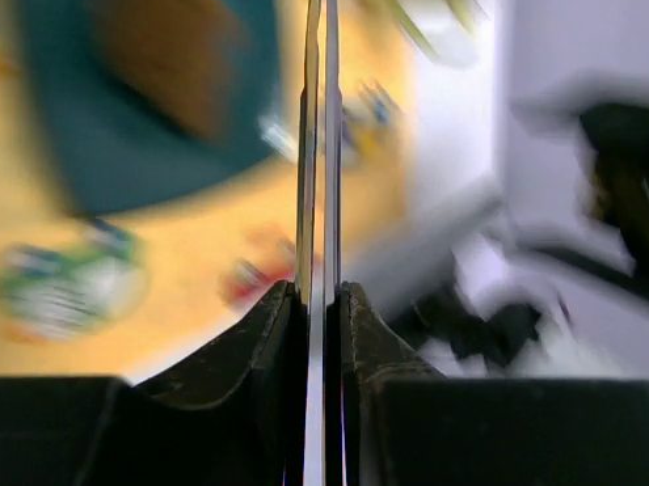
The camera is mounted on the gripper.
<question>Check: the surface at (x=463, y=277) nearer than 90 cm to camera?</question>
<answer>Yes.</answer>
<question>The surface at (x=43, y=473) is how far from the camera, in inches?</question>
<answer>1.2 in.</answer>
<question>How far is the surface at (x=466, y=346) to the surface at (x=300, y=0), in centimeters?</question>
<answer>39.6 cm.</answer>
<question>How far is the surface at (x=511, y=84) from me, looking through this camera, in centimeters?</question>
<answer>69.8 cm.</answer>
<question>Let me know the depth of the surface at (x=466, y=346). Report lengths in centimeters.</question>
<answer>57.2 cm.</answer>
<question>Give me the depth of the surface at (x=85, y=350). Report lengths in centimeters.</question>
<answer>31.2 cm.</answer>
